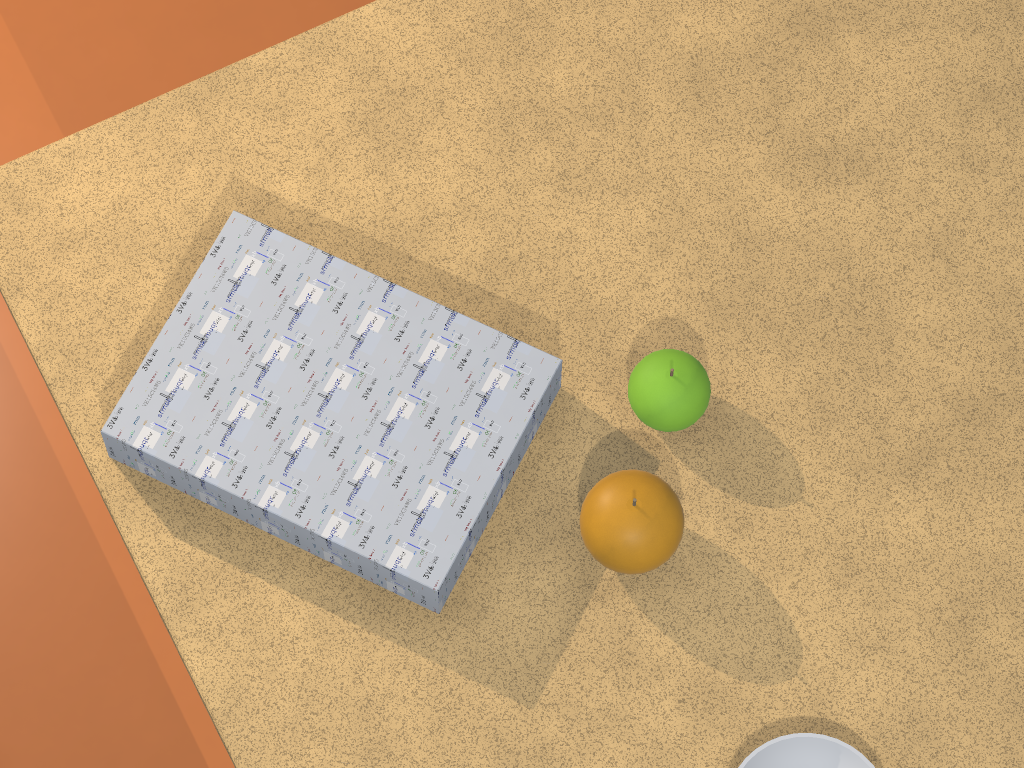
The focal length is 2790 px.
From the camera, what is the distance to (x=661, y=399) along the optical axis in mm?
2140

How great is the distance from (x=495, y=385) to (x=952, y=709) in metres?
0.42

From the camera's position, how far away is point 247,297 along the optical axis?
217.3cm

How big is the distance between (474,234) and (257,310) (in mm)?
200

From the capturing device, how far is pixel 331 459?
2119mm

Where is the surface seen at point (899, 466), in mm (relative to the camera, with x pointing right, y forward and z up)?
(303, 2178, -64)

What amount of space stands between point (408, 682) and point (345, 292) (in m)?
0.31

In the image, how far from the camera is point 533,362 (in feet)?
7.06

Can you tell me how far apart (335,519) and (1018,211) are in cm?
61.9

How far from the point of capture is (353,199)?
2.27 m

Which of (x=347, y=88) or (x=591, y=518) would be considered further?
(x=347, y=88)

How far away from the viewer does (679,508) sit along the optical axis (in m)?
2.10

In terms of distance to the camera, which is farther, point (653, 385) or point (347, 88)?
point (347, 88)

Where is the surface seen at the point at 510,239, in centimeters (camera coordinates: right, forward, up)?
(-0.1, 225.5, 11.7)

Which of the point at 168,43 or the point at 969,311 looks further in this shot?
the point at 168,43

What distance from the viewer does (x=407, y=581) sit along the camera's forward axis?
82.37 inches

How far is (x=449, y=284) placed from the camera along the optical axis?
7.343ft
